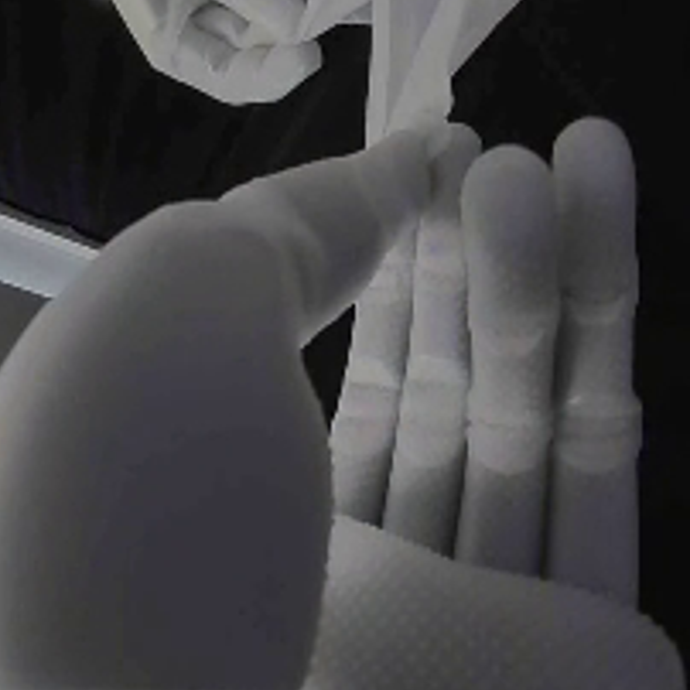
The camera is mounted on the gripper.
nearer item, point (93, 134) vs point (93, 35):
Point (93, 35).
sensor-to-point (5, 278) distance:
121.4 cm.
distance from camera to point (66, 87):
106.9 cm.
